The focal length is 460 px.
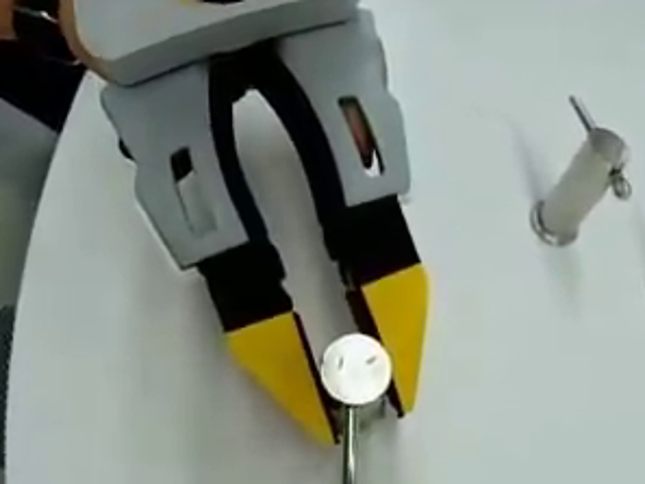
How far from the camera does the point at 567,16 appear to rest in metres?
0.306

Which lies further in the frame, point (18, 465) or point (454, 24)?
point (454, 24)

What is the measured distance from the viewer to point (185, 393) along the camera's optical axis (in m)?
0.178

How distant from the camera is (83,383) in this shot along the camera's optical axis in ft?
0.601

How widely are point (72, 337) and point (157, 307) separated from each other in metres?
0.047

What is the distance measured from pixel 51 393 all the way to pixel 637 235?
0.307 metres

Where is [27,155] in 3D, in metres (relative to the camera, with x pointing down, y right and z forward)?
(-0.073, -0.204, 0.273)

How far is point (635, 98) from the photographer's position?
0.851 ft

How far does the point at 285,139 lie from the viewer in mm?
240

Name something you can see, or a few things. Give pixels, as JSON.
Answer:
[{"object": "cotter pin", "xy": [348, 472]}]

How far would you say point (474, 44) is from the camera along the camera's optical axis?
279 mm

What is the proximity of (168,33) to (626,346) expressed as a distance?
0.706 ft

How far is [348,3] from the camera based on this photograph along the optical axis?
10.9cm

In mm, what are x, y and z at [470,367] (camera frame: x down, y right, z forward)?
(50, 61, 177)

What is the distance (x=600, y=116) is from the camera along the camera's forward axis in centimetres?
24.8

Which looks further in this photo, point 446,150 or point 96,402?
point 446,150

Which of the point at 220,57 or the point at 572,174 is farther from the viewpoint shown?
the point at 572,174

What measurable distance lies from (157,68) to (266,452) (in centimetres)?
14.2
